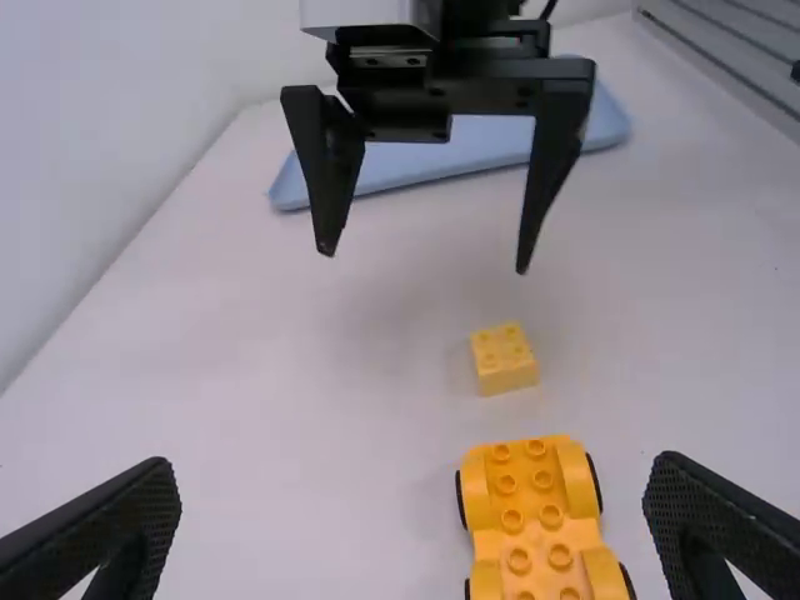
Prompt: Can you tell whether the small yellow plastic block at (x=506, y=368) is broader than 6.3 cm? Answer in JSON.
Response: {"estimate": false}

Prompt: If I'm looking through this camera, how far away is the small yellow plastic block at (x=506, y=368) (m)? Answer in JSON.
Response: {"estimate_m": 0.273}

